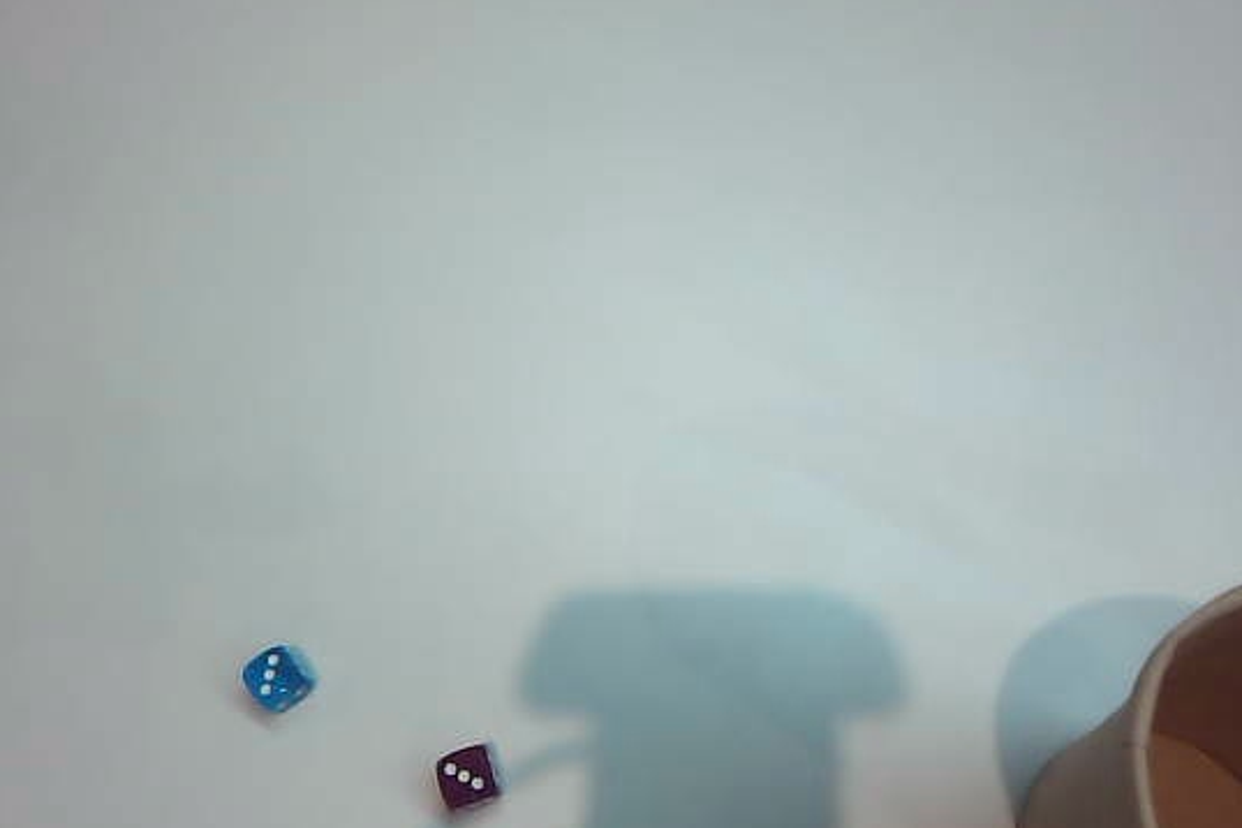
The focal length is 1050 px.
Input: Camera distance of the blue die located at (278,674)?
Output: 0.248 metres
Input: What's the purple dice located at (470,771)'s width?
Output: 0.013 metres
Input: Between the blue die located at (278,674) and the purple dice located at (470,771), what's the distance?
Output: 0.052 metres
